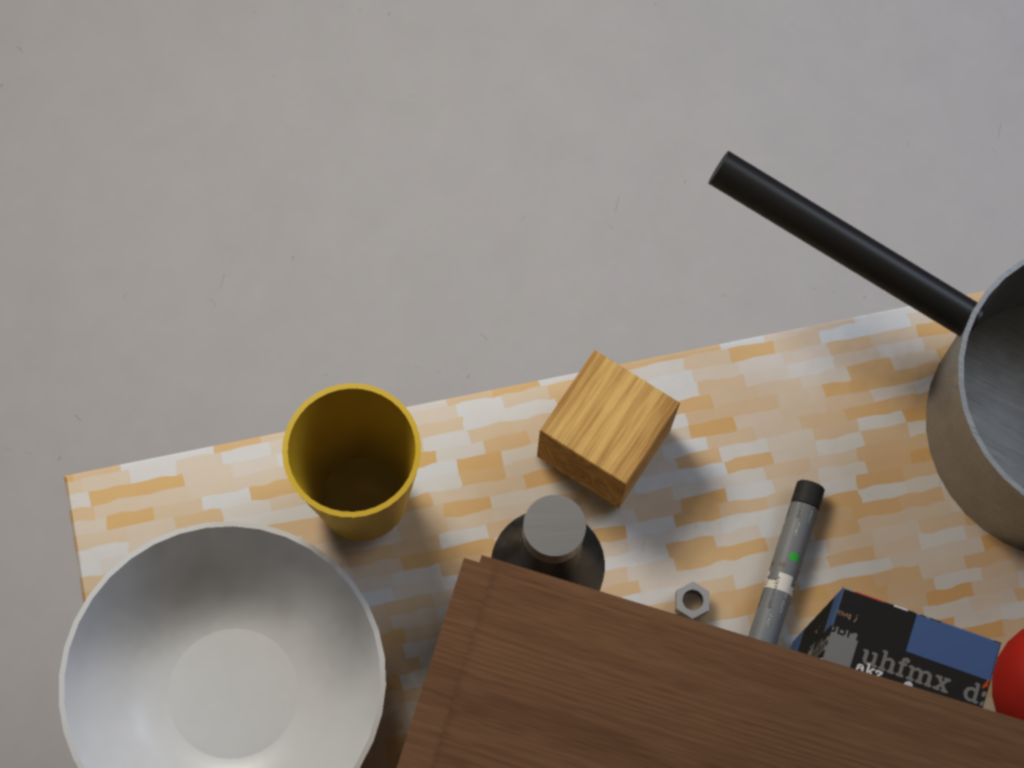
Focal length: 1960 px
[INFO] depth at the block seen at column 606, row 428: 113 centimetres
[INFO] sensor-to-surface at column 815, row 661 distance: 84 centimetres
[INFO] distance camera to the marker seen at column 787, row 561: 115 centimetres
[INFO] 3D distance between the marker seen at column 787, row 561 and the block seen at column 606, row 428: 13 centimetres
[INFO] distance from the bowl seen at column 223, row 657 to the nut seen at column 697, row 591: 28 centimetres
